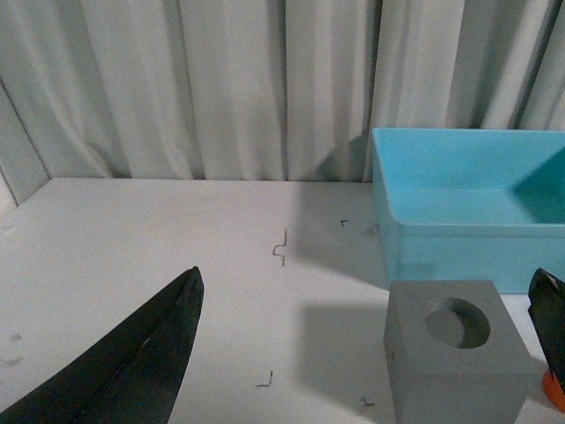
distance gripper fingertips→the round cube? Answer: 0.220 m.
